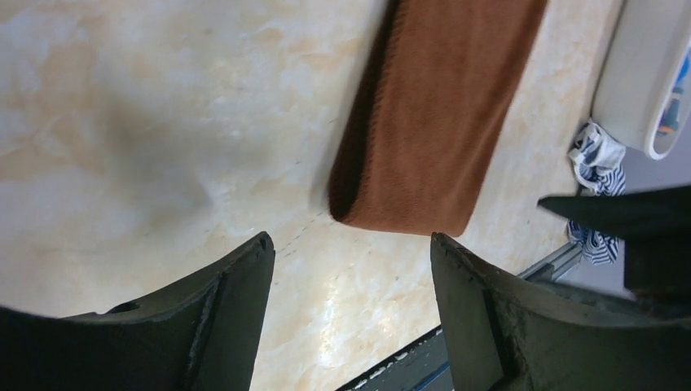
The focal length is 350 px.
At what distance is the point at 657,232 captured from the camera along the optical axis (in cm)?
22.8

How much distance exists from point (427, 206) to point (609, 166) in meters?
0.455

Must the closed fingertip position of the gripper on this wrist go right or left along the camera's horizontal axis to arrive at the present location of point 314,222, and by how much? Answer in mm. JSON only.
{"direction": "left", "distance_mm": 21}

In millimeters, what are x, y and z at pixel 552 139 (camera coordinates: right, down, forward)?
(247, -68, 429)

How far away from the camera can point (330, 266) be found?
0.227 m

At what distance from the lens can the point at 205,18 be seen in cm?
13.5

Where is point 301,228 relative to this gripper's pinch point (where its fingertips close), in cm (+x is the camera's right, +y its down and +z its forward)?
(-2.8, -0.1, 5.1)

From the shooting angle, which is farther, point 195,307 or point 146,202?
point 146,202

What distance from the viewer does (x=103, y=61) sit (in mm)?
118

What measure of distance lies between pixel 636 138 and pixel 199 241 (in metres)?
0.542

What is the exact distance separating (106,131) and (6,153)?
0.027m

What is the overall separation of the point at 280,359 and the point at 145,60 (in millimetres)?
183

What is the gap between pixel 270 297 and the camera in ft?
0.657

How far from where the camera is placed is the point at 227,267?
0.101m

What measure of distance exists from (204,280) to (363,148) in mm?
121

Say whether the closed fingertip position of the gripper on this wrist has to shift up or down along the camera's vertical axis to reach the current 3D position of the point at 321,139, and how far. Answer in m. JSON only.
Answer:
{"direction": "up", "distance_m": 0.049}

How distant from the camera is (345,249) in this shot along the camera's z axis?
9.12 inches

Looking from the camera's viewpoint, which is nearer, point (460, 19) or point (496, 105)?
point (460, 19)

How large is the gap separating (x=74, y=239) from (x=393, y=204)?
0.155 meters

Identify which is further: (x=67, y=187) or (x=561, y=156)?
(x=561, y=156)

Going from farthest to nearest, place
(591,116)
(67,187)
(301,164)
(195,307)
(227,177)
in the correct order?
(591,116) > (301,164) > (227,177) > (67,187) > (195,307)

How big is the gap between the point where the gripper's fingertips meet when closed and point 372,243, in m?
0.102

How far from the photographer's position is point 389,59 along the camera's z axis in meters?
0.188

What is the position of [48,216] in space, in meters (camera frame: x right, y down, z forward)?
(-0.105, 0.007, 0.121)

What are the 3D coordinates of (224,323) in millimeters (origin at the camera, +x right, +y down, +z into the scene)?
(-33, 34, 92)

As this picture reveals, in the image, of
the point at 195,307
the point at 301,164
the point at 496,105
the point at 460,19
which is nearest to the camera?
the point at 195,307

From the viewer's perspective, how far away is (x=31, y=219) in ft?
0.388
